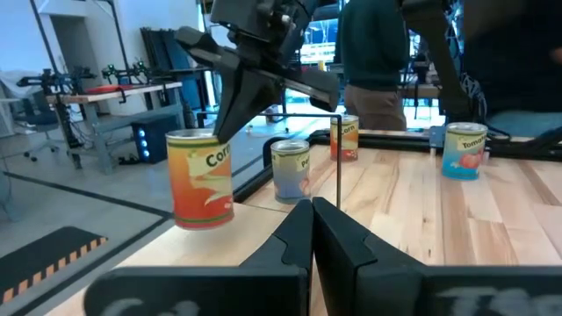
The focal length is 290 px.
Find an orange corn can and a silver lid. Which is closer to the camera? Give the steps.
Orange corn can: pixel (198, 156), depth ≈ 28.7 cm
Silver lid: pixel (291, 146), depth ≈ 49.7 cm
Comparison: 28.7 < 49.7
Closer to the camera: orange corn can
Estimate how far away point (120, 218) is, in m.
2.057
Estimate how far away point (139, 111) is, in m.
3.809
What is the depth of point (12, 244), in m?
1.816
